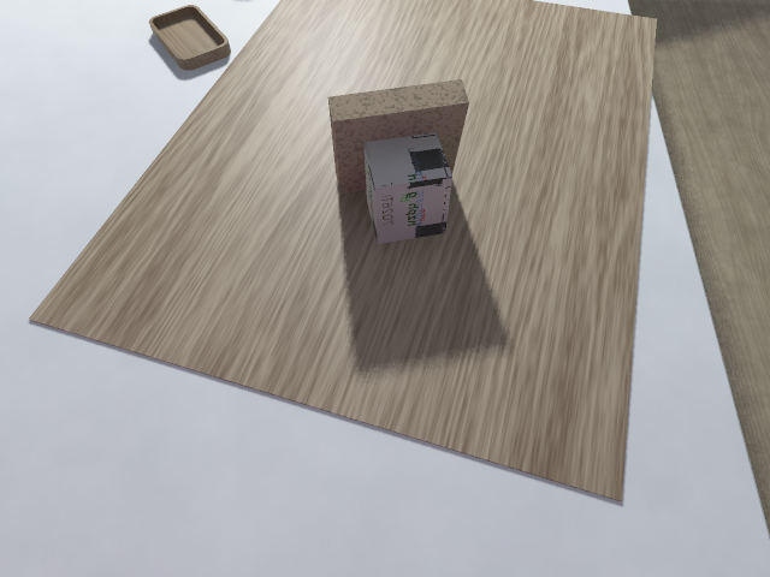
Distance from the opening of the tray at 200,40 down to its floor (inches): 0.3
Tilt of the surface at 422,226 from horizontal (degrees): 90
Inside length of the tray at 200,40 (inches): 3.1
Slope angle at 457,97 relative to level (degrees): 12
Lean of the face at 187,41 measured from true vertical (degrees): 90
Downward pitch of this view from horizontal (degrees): 56
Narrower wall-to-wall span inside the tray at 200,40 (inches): 1.7
